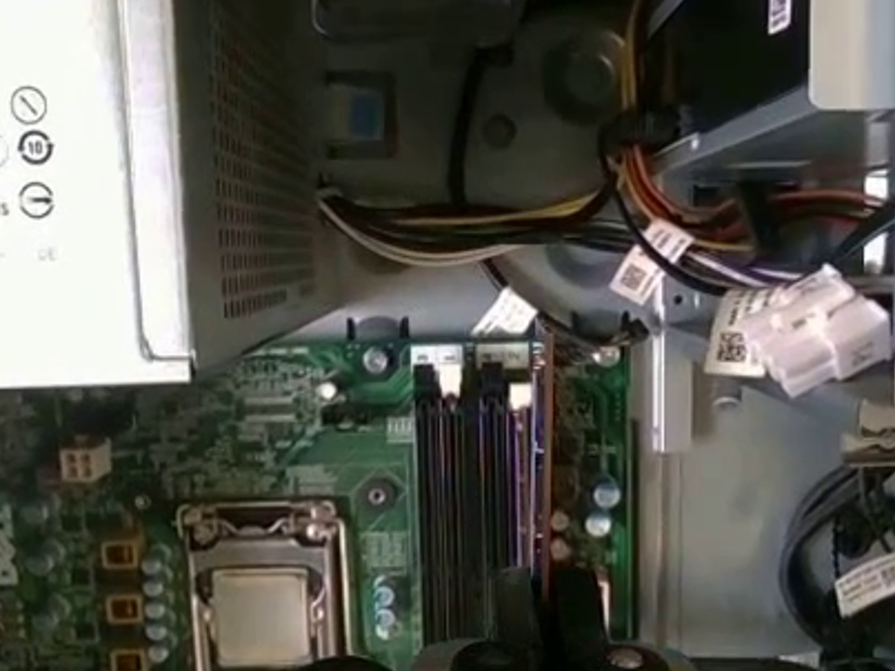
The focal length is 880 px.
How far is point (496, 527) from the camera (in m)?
0.28
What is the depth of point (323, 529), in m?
0.28
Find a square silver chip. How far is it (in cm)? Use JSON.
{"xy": [263, 616], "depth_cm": 28.0}
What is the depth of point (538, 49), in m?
0.27
